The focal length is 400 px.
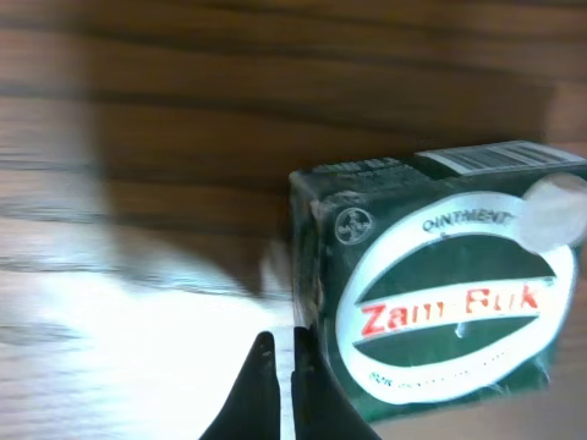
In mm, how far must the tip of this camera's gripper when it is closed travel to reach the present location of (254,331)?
17

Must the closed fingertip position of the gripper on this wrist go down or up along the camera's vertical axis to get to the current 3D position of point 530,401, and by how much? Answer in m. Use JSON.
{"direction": "down", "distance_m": 0.031}

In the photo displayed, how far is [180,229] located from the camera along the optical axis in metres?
0.095

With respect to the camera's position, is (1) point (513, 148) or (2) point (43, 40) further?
(1) point (513, 148)

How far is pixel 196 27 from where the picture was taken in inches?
3.11

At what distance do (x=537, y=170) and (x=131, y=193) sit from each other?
86 mm

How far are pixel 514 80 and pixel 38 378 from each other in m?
0.144

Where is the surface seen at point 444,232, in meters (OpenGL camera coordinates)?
(0.030, -0.003, -0.079)

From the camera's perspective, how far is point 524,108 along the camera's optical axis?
102 mm

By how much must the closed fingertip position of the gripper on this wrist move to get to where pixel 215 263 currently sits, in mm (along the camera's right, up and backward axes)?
(-15, 23, -5)

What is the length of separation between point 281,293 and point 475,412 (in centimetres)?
9.0

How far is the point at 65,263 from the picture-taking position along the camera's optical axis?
0.092 metres

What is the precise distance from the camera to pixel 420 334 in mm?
85

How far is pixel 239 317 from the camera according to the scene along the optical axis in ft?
0.354

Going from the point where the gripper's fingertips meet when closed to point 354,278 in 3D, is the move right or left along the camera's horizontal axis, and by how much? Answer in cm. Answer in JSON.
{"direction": "right", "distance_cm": 1.7}

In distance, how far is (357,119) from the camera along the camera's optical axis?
0.307 ft

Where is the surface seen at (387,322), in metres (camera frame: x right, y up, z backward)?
(0.019, -0.021, -0.082)

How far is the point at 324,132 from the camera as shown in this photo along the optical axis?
0.306ft

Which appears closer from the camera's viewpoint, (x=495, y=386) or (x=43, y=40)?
(x=43, y=40)

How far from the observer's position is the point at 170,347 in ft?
0.351

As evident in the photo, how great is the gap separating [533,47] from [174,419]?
0.455 feet

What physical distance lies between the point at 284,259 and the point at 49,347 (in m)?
0.065

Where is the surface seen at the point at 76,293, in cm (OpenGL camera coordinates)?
(-5.4, -1.8, -9.5)

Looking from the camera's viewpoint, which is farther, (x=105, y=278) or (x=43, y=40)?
(x=105, y=278)

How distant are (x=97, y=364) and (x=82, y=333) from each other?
1.1 cm
